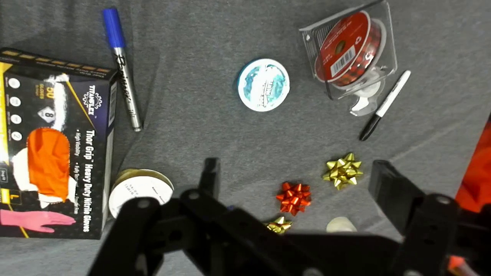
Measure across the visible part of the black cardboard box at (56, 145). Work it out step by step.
Physical size ~ 24.6 cm
Edges: (54, 237), (58, 59)
Size in the image = sqrt((58 - 54)**2 + (237 - 59)**2) = 178 px
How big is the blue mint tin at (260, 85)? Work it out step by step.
Physical size ~ 7.8 cm
Edges: (239, 93), (288, 76)
Size in the image = sqrt((288 - 239)**2 + (93 - 76)**2) = 52 px
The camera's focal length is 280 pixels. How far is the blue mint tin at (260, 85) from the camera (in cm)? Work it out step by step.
Depth = focal length * physical size / size in the image = 280 * 7.8 / 52 = 42.0 cm
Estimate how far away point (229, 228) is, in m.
0.088
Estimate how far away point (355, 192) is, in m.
0.565
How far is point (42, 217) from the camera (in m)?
0.383
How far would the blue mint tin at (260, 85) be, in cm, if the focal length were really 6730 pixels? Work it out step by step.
Depth = focal length * physical size / size in the image = 6730 * 7.8 / 52 = 1009.5 cm
